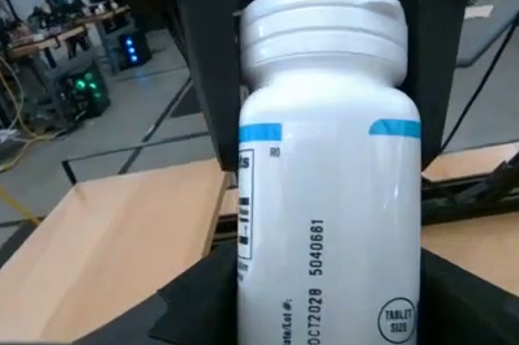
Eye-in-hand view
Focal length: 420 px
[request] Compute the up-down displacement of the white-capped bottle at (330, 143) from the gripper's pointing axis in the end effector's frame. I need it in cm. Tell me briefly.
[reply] Just 3.8 cm up.
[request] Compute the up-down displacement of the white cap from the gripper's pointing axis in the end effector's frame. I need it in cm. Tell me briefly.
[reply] Just 5.9 cm up.
